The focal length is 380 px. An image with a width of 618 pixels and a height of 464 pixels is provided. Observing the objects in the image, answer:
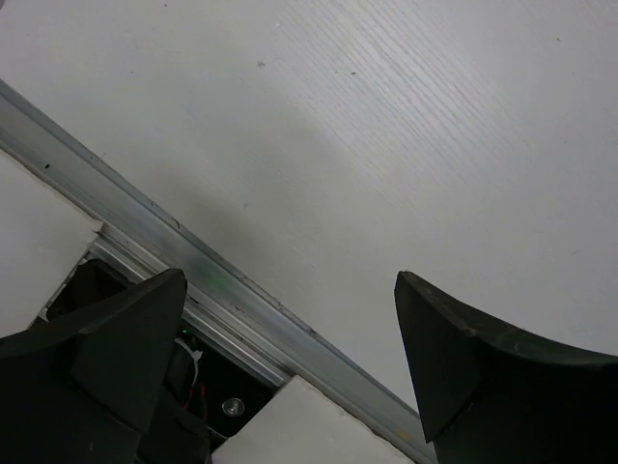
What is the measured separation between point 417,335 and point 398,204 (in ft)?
0.647

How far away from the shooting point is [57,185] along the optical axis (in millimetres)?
296

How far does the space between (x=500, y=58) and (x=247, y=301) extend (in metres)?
0.272

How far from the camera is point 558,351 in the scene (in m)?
0.072

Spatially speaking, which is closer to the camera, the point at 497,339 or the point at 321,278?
the point at 497,339

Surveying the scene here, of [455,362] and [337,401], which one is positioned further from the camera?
[337,401]

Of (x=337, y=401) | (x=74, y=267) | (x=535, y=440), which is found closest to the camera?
(x=535, y=440)

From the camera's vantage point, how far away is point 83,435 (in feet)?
0.277

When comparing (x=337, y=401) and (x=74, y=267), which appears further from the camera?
(x=337, y=401)

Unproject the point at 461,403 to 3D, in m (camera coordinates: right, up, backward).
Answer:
(0.037, -0.039, -0.087)

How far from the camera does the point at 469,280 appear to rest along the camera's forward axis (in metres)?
0.326

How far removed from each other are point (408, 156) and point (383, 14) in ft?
0.334

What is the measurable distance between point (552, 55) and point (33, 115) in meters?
0.389

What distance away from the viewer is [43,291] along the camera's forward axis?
1.009 ft

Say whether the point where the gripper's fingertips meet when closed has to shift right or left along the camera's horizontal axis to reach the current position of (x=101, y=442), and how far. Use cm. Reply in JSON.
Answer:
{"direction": "left", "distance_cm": 4.4}

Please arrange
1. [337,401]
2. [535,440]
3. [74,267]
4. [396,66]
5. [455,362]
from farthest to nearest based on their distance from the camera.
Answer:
1. [337,401]
2. [74,267]
3. [396,66]
4. [455,362]
5. [535,440]

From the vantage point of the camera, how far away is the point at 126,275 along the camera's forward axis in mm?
314

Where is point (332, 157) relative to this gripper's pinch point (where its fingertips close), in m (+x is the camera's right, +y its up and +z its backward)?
(0.029, 0.077, -0.144)

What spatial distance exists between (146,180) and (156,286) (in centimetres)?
19.5

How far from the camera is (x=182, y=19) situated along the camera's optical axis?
0.264m

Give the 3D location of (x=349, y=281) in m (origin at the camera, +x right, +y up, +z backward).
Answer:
(0.040, -0.039, -0.322)

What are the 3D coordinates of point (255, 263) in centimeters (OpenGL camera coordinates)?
(-3.8, -2.3, -31.4)

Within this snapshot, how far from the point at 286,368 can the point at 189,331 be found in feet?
0.303

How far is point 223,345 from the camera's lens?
1.089 ft

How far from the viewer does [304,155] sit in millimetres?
292

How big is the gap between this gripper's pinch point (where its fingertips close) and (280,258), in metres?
0.165

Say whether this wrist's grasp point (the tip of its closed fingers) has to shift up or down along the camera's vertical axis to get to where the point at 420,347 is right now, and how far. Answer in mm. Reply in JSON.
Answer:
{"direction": "down", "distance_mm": 18}
